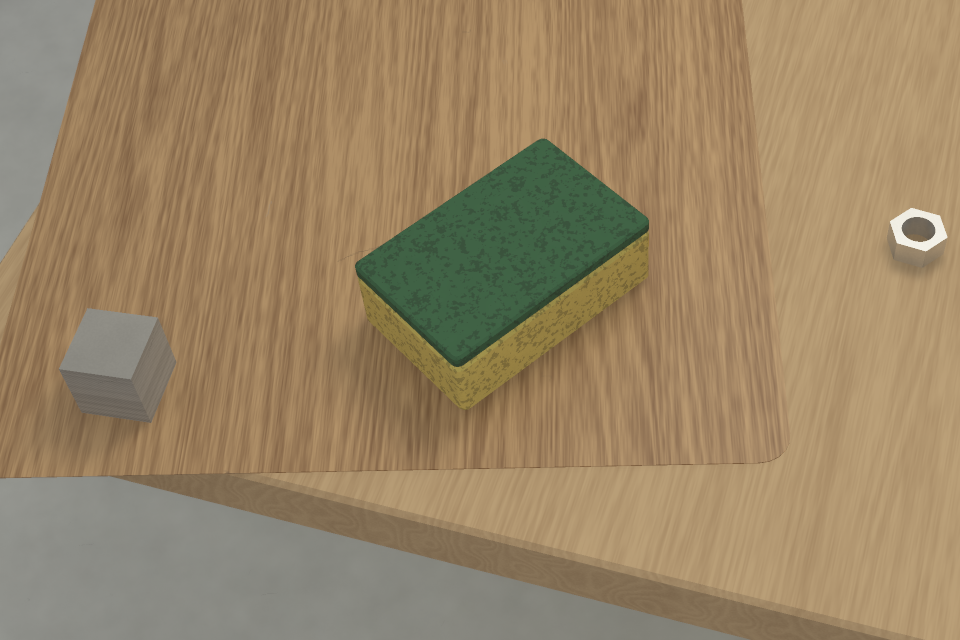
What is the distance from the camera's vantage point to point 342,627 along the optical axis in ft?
4.150

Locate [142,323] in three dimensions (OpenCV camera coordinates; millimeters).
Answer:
(-125, 1, 559)

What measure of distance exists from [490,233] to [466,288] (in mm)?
27

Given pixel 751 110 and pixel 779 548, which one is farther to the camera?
pixel 751 110

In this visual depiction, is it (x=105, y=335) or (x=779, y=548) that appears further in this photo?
(x=105, y=335)

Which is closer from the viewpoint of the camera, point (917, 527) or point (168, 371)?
point (917, 527)

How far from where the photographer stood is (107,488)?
1.369 m

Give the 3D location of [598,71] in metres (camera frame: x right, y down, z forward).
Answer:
(0.052, -0.108, 0.660)

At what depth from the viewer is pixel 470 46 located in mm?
677

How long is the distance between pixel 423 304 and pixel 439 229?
0.036 m

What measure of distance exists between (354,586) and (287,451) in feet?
2.481

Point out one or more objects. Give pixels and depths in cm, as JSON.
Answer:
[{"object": "sponge", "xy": [504, 271], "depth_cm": 55.2}]

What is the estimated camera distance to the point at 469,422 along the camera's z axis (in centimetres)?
55.4

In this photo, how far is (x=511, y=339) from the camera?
0.545m

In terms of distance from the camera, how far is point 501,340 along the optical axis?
542 mm

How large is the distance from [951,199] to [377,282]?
231mm

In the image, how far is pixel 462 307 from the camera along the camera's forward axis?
21.40 inches

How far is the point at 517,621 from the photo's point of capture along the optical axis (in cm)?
125.4
